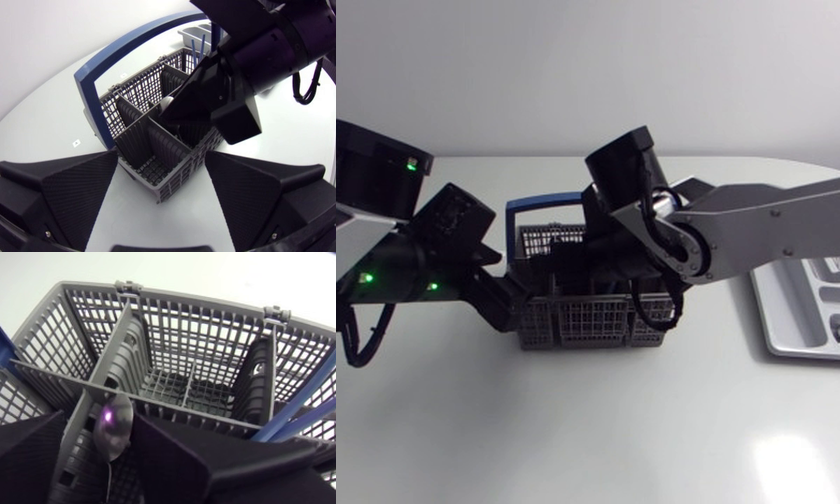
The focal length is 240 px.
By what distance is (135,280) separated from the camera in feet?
1.09

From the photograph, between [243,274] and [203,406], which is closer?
[203,406]

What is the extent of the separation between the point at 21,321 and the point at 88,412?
26.0cm

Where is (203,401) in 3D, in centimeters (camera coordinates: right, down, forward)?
(3.3, 2.2, 22.2)

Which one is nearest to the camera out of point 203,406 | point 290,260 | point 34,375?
point 34,375

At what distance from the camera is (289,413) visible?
0.09 metres

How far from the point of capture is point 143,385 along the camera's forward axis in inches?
8.55

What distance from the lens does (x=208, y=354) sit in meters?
0.20

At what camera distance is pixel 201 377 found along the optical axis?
0.22 metres

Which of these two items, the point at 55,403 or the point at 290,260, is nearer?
the point at 55,403

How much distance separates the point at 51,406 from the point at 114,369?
76 mm

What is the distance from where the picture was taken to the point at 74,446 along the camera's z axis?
127 mm

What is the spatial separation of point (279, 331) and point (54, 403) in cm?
16.9

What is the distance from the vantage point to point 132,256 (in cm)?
36.2

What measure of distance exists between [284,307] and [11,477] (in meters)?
0.35

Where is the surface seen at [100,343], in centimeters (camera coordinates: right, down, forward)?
(-6.1, -3.1, 21.5)

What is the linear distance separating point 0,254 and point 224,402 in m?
0.57

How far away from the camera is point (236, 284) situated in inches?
12.68

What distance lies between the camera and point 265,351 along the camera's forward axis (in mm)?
153

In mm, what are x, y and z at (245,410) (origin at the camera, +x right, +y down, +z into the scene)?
(49, 20, 147)

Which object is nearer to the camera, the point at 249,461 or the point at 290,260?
the point at 249,461

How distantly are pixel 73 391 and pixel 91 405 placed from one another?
0.046ft

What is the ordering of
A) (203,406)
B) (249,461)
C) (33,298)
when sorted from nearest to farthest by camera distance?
(249,461) < (203,406) < (33,298)
